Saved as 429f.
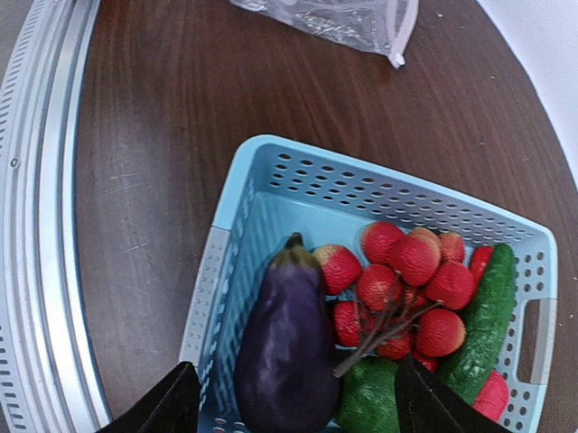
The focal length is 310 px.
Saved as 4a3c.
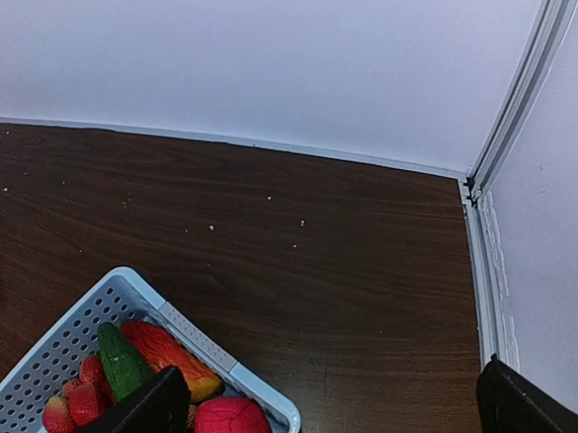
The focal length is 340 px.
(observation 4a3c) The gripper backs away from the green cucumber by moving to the right.
